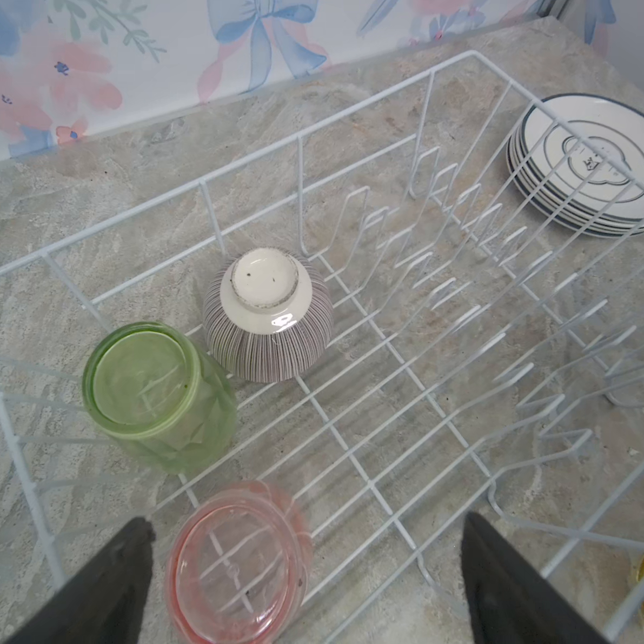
Suppose the arm on whichever side of the frame is closer handles the green tumbler. Is that the right-side arm?
no

To get the dish rack @ <548, 374> more centred, should the arm rotate the camera a bit right?
yes

If only the right half of the picture were kept, would the part of the dish rack @ <548, 374> be cropped out?
no

